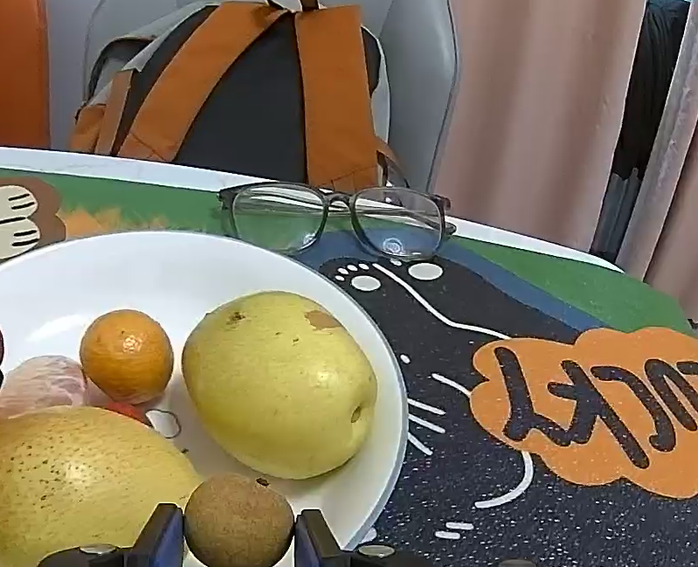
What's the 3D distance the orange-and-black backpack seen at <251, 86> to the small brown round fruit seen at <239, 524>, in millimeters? 585 mm
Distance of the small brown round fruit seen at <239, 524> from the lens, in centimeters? 12.7 cm
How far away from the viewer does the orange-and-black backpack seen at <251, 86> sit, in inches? 25.5 in
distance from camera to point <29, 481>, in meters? 0.152 m
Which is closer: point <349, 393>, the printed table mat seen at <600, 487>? point <349, 393>
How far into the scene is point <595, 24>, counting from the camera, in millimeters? 1255 mm
